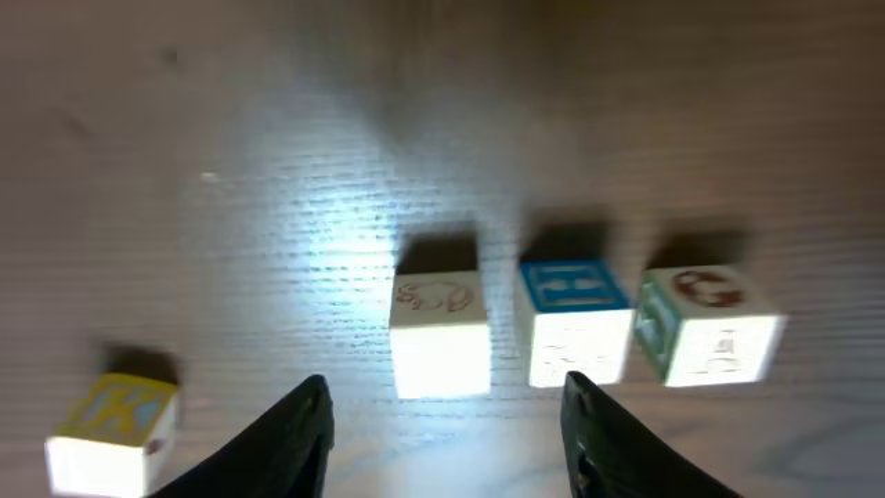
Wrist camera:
A vertical partition drawn in the image halfway between the pale block at (440, 343) and the blue-H block at (573, 285) splits the picture in two. Which part holds the pale block at (440, 343): left or right?
A: left B: right
A
Would pushing the pale block at (440, 343) to the right, as seen from the camera, move it toward the blue-H block at (573, 285)?
A: no B: yes
B
